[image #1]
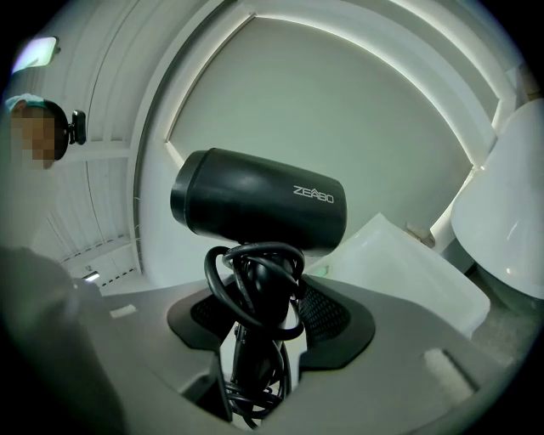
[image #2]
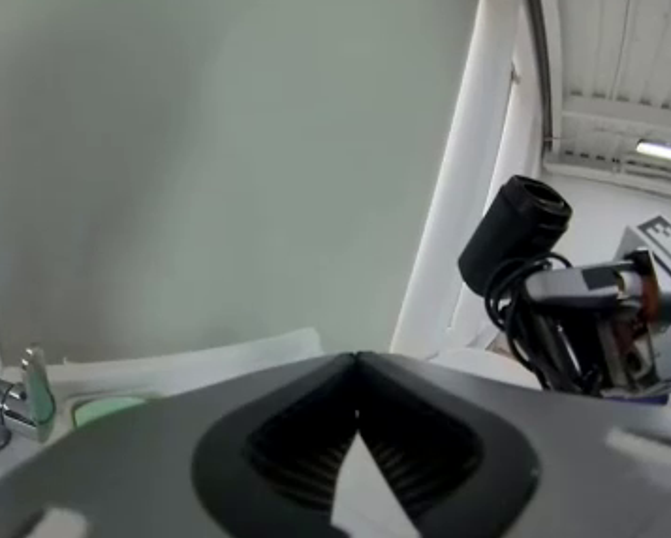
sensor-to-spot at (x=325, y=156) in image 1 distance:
0.604 m
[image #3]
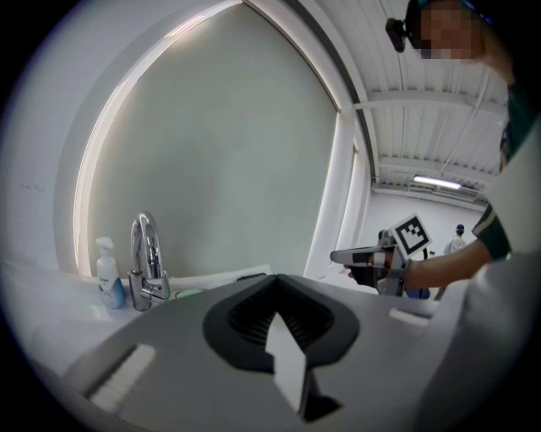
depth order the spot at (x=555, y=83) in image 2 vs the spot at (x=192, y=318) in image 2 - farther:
The spot at (x=555, y=83) in image 2
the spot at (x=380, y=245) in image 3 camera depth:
0.194 m
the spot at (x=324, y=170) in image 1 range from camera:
0.624 m
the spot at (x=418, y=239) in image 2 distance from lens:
1.214 m
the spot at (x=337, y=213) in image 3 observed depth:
1.182 m
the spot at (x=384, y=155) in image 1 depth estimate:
0.486 m
